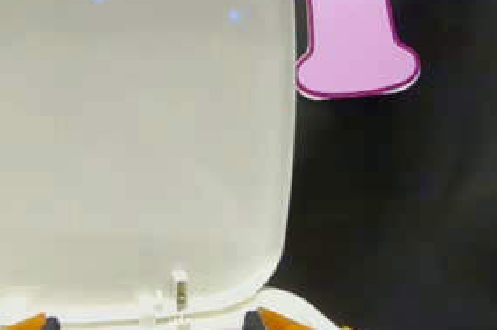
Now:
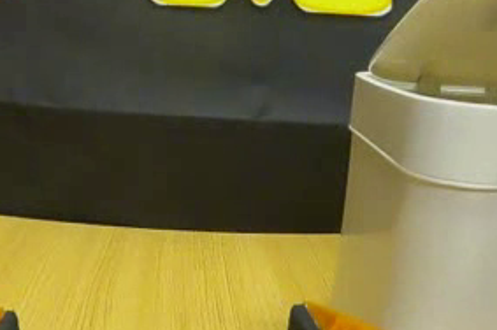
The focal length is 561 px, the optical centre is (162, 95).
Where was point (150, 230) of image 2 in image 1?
out of view
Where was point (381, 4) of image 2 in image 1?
hidden
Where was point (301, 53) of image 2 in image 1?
out of view
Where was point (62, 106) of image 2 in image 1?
out of view
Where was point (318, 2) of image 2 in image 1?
out of view
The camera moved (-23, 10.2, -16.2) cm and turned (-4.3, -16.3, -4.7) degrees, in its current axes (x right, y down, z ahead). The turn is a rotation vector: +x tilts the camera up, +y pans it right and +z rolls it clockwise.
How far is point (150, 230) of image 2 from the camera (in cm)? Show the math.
Match in image 1: out of view, so can't triangulate
Depth by eye ≈ 73.3 cm
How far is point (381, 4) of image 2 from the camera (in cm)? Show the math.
Match in image 1: hidden, so can't triangulate
Depth by eye ≈ 74.4 cm
